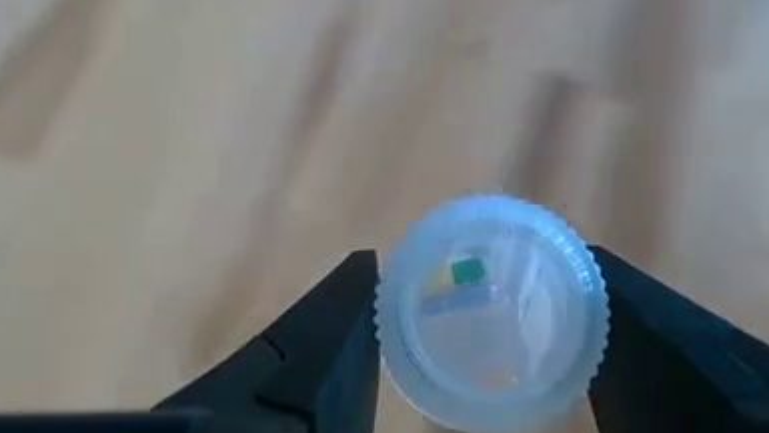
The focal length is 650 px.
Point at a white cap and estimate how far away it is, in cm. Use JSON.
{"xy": [493, 287], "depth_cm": 8.6}
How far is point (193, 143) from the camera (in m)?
0.26
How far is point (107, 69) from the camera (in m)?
0.26
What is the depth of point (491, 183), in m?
0.29
